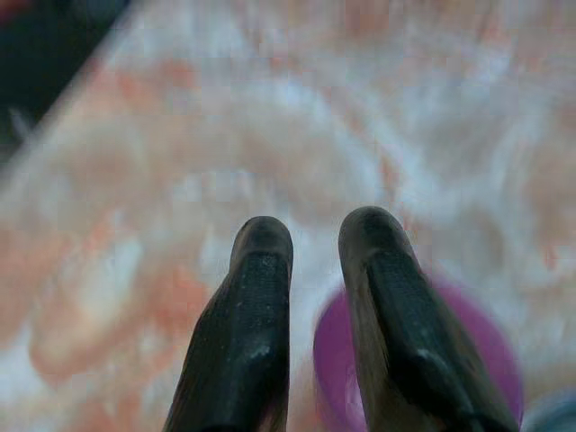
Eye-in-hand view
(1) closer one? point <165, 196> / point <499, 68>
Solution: point <165, 196>
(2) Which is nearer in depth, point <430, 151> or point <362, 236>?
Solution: point <362, 236>
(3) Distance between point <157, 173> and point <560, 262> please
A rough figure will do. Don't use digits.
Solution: thirty-two centimetres
